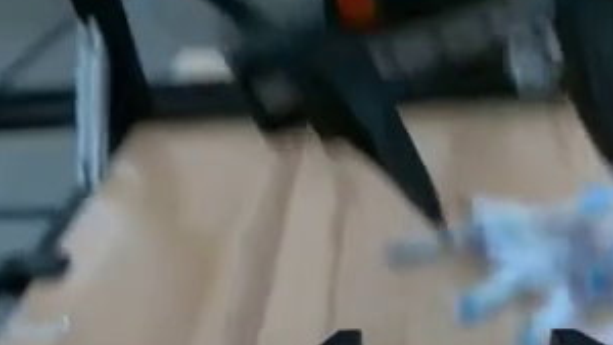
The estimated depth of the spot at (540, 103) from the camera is 64 cm.
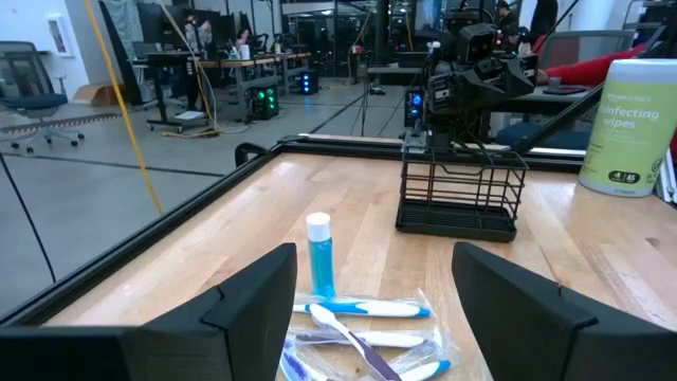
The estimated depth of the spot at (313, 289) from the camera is 35 cm.
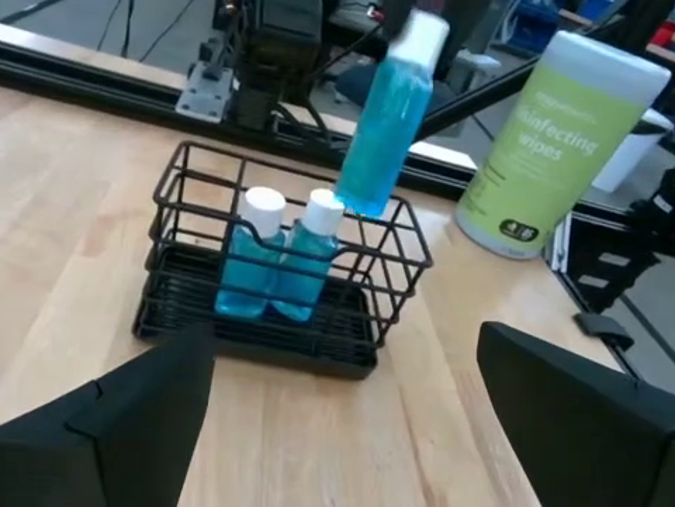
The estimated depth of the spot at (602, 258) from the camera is 66 cm.
